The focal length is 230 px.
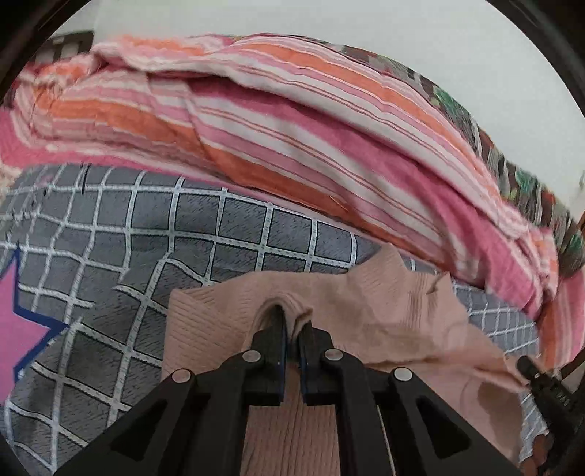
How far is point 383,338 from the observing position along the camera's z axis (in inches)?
7.10

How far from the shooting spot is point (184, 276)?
164 millimetres

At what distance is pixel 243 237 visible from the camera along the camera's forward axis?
18.6 cm

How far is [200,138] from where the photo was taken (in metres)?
0.20

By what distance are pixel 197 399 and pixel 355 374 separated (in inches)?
2.18

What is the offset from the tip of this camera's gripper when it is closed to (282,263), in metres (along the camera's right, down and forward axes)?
(-0.006, -0.027, 0.060)

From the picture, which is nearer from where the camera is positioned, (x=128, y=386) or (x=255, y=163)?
(x=128, y=386)

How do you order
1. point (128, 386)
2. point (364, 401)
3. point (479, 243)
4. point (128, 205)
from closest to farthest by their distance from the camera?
1. point (364, 401)
2. point (128, 386)
3. point (128, 205)
4. point (479, 243)

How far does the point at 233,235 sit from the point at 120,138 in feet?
0.75

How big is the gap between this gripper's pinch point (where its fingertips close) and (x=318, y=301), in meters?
0.06

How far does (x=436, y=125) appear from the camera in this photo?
0.655 ft

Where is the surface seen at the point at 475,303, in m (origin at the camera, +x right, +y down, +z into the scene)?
(0.275, 0.072, 0.242)

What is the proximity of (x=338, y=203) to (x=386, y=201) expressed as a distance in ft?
0.18

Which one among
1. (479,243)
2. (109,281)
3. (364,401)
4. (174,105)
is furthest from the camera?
(479,243)

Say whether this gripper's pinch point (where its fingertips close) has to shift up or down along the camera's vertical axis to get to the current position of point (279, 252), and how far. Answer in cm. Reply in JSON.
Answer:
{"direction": "up", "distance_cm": 3.6}

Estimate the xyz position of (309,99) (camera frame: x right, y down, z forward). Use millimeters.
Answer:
(19, -147, 175)

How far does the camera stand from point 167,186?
0.17 metres

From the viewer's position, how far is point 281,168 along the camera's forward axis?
0.22 metres

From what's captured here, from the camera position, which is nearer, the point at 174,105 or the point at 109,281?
the point at 109,281

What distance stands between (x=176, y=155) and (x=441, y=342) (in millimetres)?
366

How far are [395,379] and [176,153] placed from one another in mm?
276

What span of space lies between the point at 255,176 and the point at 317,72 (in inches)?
5.27

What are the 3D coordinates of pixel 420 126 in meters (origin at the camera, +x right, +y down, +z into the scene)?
(0.146, -0.142, 0.188)

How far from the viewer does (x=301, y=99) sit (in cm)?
17.7

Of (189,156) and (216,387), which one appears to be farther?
(189,156)

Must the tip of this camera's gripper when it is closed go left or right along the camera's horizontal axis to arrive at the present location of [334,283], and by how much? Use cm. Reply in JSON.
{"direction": "right", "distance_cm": 4.0}

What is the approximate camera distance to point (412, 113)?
7.50 inches
